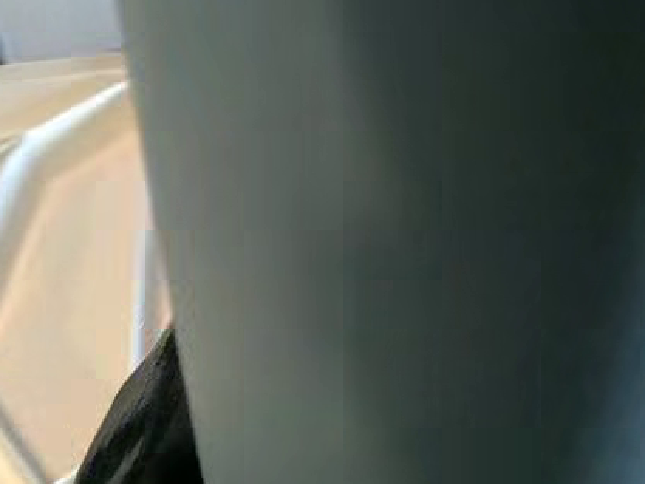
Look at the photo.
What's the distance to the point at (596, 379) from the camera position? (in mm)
Roughly 53 mm
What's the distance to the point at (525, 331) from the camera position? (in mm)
Roughly 51 mm
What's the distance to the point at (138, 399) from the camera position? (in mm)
Roughly 68 mm
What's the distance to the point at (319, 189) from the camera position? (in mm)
Roughly 47 mm
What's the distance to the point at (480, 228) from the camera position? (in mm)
Roughly 47 mm
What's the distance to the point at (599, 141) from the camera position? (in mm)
Roughly 44 mm
